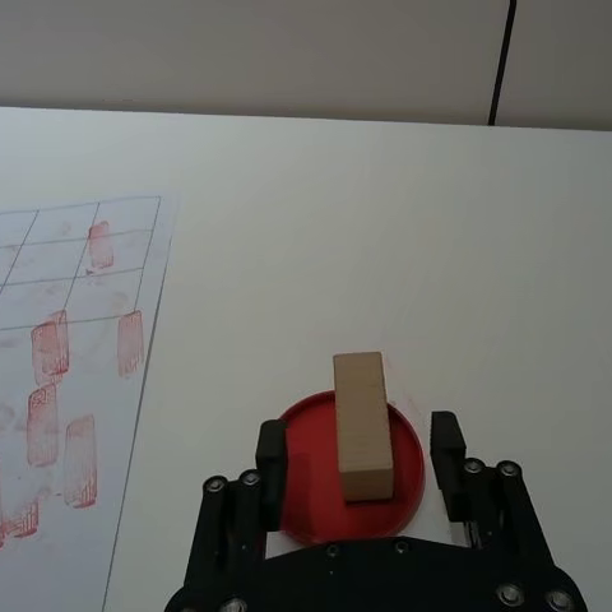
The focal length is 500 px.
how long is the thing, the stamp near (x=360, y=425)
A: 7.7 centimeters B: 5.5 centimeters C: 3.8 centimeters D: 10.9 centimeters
B
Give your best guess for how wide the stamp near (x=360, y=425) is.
1.8 centimeters
